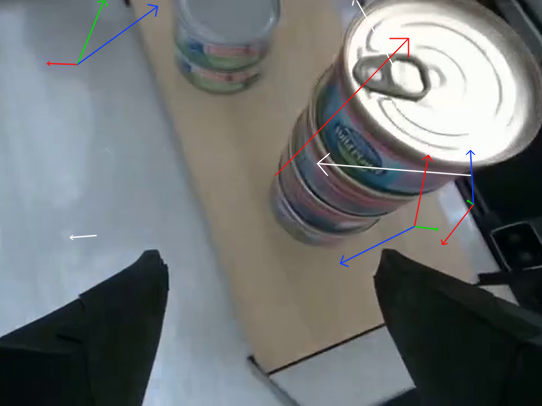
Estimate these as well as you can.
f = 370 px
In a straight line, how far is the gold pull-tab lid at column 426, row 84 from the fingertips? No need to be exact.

Looks like 103 mm.

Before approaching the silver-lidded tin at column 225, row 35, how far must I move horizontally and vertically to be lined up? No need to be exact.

The offset is 19 mm to the left and 82 mm up.

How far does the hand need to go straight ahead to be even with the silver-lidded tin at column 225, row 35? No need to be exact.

Still 195 mm.

